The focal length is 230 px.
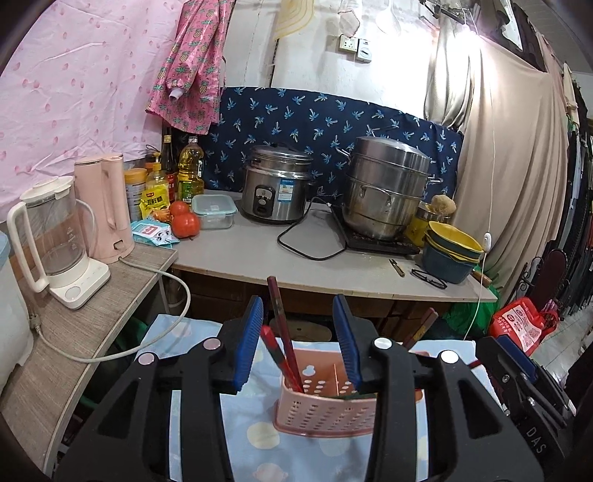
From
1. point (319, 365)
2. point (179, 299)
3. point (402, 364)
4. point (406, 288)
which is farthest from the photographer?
point (179, 299)

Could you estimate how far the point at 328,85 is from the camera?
899mm

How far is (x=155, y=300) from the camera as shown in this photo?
1.744 ft

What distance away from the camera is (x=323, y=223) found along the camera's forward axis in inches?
35.25

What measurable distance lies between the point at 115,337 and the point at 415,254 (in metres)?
0.920

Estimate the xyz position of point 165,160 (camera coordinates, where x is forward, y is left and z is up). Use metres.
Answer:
(0.738, 0.510, 0.311)

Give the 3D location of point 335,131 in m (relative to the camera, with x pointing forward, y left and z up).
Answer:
(0.900, -0.168, 0.476)

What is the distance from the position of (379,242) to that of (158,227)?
0.685 metres

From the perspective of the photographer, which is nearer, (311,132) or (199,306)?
(199,306)

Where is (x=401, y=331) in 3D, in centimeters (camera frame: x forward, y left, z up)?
(78.4, -41.3, -35.7)

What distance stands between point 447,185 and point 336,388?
3.330ft

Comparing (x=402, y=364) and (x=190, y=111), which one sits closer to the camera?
(x=402, y=364)

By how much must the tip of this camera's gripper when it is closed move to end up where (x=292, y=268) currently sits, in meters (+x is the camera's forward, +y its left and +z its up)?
(0.454, 0.010, -0.037)

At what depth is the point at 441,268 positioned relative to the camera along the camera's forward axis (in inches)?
24.61

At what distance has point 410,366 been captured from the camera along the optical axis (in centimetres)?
6.2

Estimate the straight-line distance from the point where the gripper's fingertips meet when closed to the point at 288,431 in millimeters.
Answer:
260

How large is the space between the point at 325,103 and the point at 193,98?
563 millimetres

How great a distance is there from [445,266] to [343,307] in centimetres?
68.2

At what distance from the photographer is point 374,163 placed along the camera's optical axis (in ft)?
2.075

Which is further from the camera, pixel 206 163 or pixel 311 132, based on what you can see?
pixel 206 163

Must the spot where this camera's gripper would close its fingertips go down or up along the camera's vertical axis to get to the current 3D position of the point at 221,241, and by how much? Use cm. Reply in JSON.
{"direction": "up", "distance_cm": 3.3}

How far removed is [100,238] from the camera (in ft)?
1.199

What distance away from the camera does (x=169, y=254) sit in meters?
0.488

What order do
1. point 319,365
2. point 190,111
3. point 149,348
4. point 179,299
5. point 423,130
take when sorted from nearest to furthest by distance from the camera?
point 319,365 → point 149,348 → point 179,299 → point 190,111 → point 423,130

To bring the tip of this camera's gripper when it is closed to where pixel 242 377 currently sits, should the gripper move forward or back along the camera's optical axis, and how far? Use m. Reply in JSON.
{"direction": "back", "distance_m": 0.061}

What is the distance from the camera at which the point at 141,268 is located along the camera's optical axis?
41.8 centimetres

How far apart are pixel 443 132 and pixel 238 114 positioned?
973 mm
